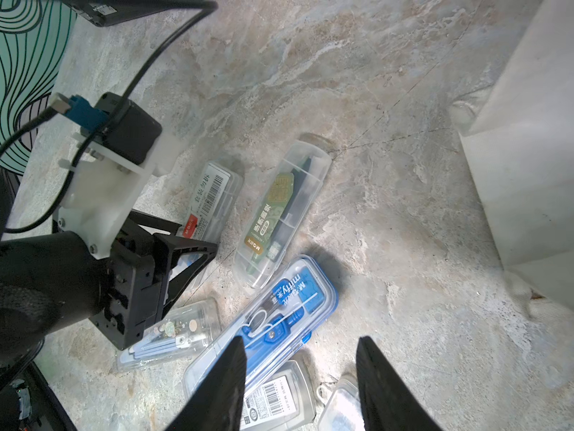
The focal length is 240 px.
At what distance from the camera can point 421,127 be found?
0.621 ft

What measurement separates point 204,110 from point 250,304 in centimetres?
21.1

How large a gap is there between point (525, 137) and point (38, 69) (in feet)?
2.40

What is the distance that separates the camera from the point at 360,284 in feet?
0.64

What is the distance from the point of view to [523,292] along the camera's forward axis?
0.491 feet

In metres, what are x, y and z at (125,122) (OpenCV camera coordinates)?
(-0.101, -0.055, 0.155)

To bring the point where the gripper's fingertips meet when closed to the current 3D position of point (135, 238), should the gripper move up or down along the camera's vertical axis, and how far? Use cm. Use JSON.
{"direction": "up", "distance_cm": 3.5}

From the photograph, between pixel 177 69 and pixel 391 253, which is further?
pixel 177 69

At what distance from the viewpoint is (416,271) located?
179 mm

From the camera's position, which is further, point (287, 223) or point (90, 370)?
point (90, 370)

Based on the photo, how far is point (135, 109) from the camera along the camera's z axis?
0.16 meters

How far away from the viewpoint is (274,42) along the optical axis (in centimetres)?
25.7

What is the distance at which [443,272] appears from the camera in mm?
172

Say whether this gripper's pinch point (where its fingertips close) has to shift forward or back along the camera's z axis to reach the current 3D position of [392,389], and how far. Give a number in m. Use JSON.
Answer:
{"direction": "back", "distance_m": 0.029}

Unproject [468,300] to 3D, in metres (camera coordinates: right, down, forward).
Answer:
(0.126, 0.055, 0.164)

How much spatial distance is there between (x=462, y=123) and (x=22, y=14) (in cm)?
69.3

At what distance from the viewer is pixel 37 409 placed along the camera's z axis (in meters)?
0.35

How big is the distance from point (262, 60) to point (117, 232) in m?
0.21

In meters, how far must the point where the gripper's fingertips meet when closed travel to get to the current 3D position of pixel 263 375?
0.12

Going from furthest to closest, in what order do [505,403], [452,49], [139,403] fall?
[139,403], [452,49], [505,403]

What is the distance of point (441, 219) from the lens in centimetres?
17.6

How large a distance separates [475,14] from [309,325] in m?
0.26

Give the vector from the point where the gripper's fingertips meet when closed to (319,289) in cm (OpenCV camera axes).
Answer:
(2.1, 0.3, 8.9)

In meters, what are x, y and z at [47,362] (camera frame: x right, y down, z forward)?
(-0.349, 0.200, 0.368)

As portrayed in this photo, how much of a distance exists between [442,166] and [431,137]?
24 mm

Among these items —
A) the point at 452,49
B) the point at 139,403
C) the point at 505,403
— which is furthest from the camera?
the point at 139,403

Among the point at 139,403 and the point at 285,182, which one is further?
the point at 139,403
